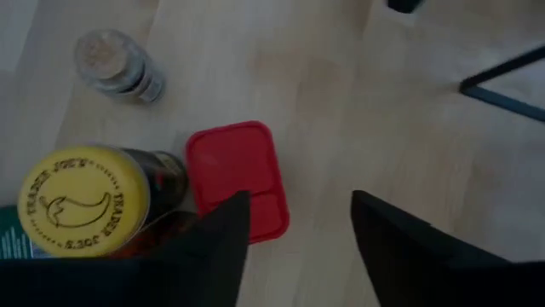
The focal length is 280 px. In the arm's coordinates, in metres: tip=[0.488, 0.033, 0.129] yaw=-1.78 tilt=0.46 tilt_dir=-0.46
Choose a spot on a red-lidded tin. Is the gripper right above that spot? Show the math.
Red-lidded tin: at (237, 177)
Going straight down, the gripper lands at: (285, 195)
Offset right in the image ≈ -0.027 m
Offset up in the image ≈ 0.010 m
Image right, in the arm's axes = (cos(yaw), sin(yaw)) = (cos(-1.78), sin(-1.78)) = (-0.208, -0.978)
Image up, in the arm's axes = (-sin(yaw), cos(yaw)) = (0.978, -0.208)
Move = offset right * image right + offset up * image up = -0.027 * (-0.208, -0.978) + 0.010 * (0.978, -0.208) = (0.015, 0.024) m
Target = tip + move = (0.488, 0.033) + (0.015, 0.024) = (0.503, 0.057) m
Distance to move = sqrt(0.015^2 + 0.024^2) = 0.028 m
Lined up (within 0.02 m)? 0.028 >= 0.02, so no
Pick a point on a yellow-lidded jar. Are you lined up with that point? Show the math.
Yellow-lidded jar: at (83, 199)
Going straight down, the gripper lands at: (285, 195)
Offset right in the image ≈ -0.089 m
Offset up in the image ≈ 0.000 m
Image right, in the arm's axes = (cos(yaw), sin(yaw)) = (cos(-1.78), sin(-1.78)) = (-0.208, -0.978)
Image up, in the arm's axes = (-sin(yaw), cos(yaw)) = (0.978, -0.208)
Move = offset right * image right + offset up * image up = -0.089 * (-0.208, -0.978) + 0.000 * (0.978, -0.208) = (0.019, 0.087) m
Target = tip + move = (0.488, 0.033) + (0.019, 0.087) = (0.507, 0.120) m
Distance to move = sqrt(0.019^2 + 0.087^2) = 0.089 m
Lined up (within 0.02 m)? 0.089 >= 0.02, so no
